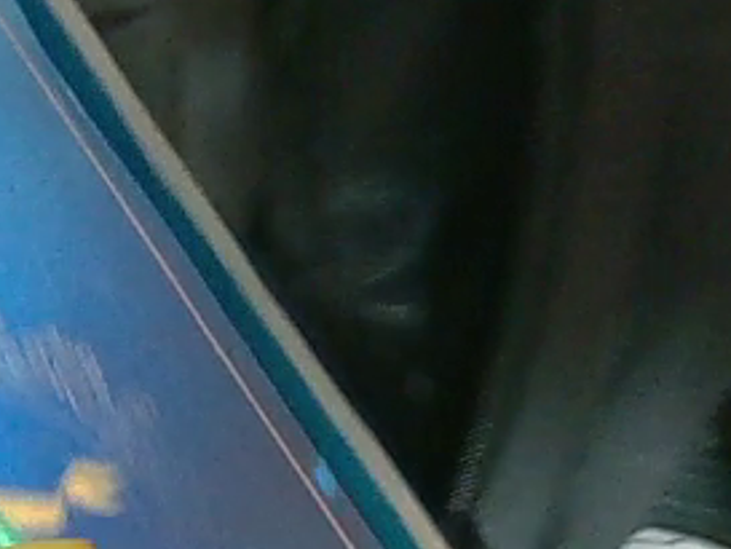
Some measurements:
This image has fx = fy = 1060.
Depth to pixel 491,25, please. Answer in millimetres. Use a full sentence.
The distance between the lens and pixel 491,25 is 236 mm.
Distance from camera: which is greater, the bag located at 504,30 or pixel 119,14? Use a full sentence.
Seen from the camera, of the bag located at 504,30 and pixel 119,14 the further one is pixel 119,14.
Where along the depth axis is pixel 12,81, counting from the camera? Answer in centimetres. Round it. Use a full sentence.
Looking through the camera, pixel 12,81 is about 17 cm away.
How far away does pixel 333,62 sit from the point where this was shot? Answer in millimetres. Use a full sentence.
Relative to the camera, pixel 333,62 sits at a depth of 301 mm.
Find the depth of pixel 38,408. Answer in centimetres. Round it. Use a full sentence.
From where the picture was taken, pixel 38,408 is about 18 cm away.
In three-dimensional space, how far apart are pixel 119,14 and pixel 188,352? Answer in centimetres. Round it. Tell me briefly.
Straight-line distance, pixel 119,14 to pixel 188,352: 30 cm.
